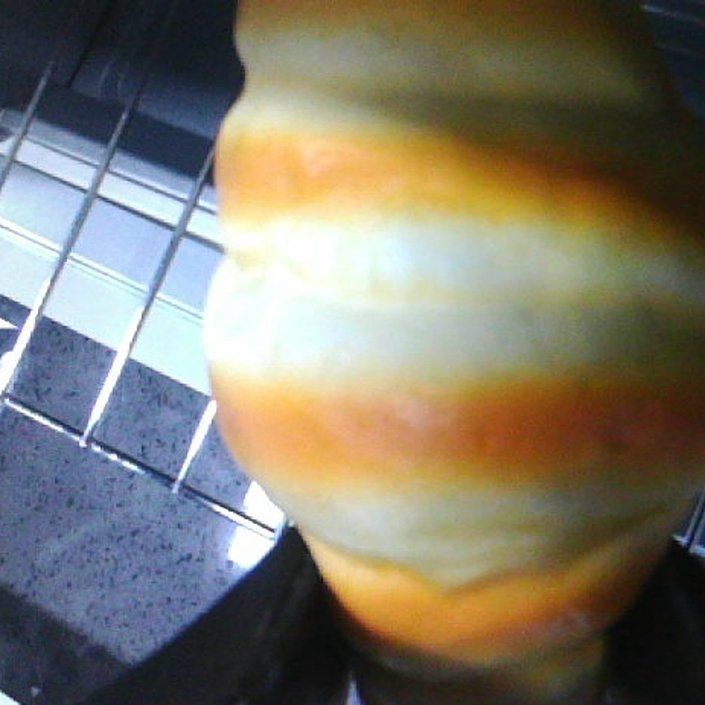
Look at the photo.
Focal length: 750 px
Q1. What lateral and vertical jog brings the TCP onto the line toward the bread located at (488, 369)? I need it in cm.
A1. That's 0.0 cm to the right and 4.7 cm up.

